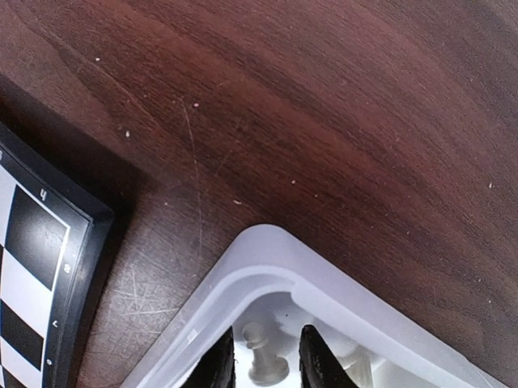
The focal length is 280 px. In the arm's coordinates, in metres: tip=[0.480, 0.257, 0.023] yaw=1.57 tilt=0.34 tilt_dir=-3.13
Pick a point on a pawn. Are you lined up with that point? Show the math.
Pawn: at (269, 371)
Spot straight below the gripper: (267, 333)
Error right in the picture ≈ 0.000 m
Error up in the picture ≈ -0.017 m
Picture right, in the arm's axes = (cos(yaw), sin(yaw)) = (cos(1.57), sin(1.57)) = (0.001, 1.000)
Picture up, in the arm's axes = (-sin(yaw), cos(yaw)) = (-1.000, 0.001)
Move = error right · picture right + error up · picture up = 0.000 · (0.001, 1.000) + (-0.017) · (-1.000, 0.001) = (0.017, 0.000) m
Goal = tip + move = (0.480, 0.257) + (0.017, 0.000) = (0.497, 0.257) m
Length of the move = √(0.017² + 0.000²) = 0.017 m
Lined up (within 0.02 m)? 0.017 < 0.02, so yes
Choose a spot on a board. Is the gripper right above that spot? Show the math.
Board: at (54, 225)
Spot straight below the gripper: (267, 333)
Error right in the picture ≈ -0.075 m
Error up in the picture ≈ 0.045 m
Picture right, in the arm's axes = (cos(yaw), sin(yaw)) = (cos(1.57), sin(1.57)) = (0.001, 1.000)
Picture up, in the arm's axes = (-sin(yaw), cos(yaw)) = (-1.000, 0.001)
Move = error right · picture right + error up · picture up = -0.075 · (0.001, 1.000) + 0.045 · (-1.000, 0.001) = (-0.045, -0.075) m
Goal = tip + move = (0.480, 0.257) + (-0.045, -0.075) = (0.435, 0.182) m
Length of the move = √((-0.045)² + (-0.075)²) = 0.087 m
Lined up (within 0.02 m)? 0.087 ≥ 0.02, so no
